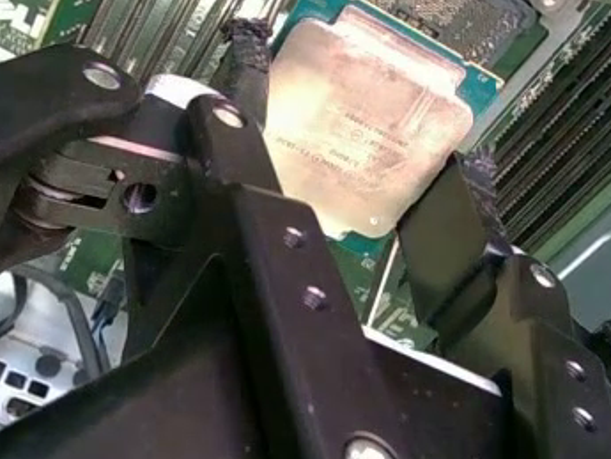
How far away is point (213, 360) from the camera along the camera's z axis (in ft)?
0.242

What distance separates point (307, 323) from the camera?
7.5 cm

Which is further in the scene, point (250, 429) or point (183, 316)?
point (183, 316)

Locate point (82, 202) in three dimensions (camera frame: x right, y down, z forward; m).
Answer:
(-0.032, -0.004, 0.101)

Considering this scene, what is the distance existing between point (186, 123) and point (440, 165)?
61 millimetres

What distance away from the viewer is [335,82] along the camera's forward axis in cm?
13.6

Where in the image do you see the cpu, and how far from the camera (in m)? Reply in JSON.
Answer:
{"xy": [390, 123], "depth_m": 0.142}

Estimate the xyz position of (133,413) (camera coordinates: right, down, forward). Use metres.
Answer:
(-0.015, 0.016, 0.064)

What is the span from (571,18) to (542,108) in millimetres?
27

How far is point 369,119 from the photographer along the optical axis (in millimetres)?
141

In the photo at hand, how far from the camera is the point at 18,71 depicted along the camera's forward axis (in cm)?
9.4

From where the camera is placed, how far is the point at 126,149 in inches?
3.90

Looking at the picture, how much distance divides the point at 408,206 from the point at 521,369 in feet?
0.211

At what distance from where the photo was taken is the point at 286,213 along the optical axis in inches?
3.57

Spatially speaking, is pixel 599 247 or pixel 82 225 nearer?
pixel 82 225

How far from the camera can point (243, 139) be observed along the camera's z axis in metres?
0.107

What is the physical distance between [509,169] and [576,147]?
0.021 meters

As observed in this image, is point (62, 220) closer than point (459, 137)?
Yes
